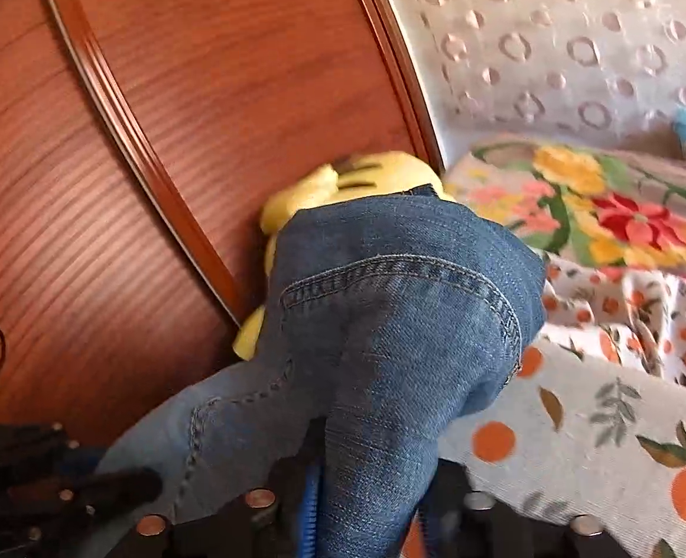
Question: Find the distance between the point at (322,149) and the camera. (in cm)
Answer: approximately 72.1cm

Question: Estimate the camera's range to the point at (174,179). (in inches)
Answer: approximately 20.4in

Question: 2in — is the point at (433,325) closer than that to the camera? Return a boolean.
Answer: false

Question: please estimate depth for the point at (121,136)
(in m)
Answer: approximately 0.443m

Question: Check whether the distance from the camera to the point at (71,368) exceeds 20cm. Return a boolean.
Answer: true

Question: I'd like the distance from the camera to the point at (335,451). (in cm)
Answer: approximately 8.5cm

